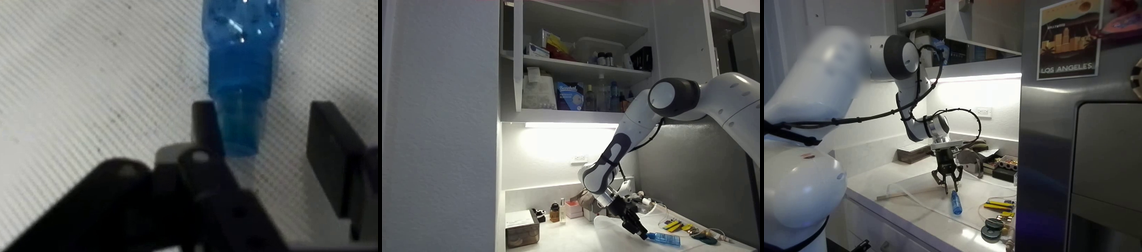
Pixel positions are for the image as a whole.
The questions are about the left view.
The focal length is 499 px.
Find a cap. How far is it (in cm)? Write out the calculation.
Position in the image: (241, 125)
Edges: (241, 45), (241, 157)
Apparent span = 157 − 45 = 112 px
True span ≈ 3.9 cm
Distance = focal length × true span / apparent span = 499 × 3.9 / 112 = 17.4 cm
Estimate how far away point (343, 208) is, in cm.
13.8
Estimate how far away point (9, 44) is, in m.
0.209
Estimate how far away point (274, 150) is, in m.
0.180
